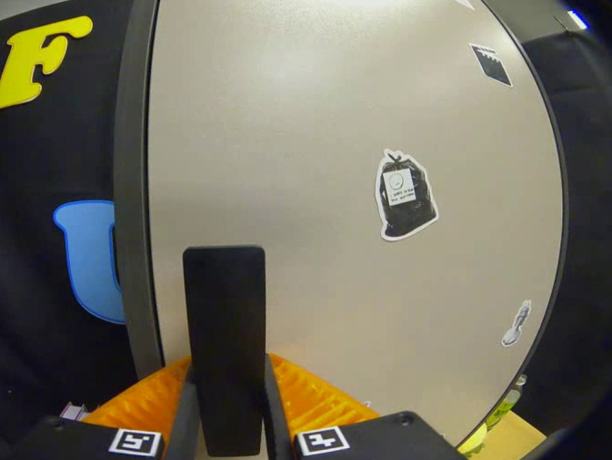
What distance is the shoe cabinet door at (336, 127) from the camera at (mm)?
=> approximately 139 mm
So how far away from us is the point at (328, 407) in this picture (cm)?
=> approximately 9.1 cm
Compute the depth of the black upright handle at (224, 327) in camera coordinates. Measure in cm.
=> approximately 10.0 cm
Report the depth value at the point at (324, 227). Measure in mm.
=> approximately 141 mm
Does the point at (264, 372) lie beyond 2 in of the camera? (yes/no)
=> yes
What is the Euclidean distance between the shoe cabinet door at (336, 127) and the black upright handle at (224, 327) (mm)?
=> approximately 115 mm
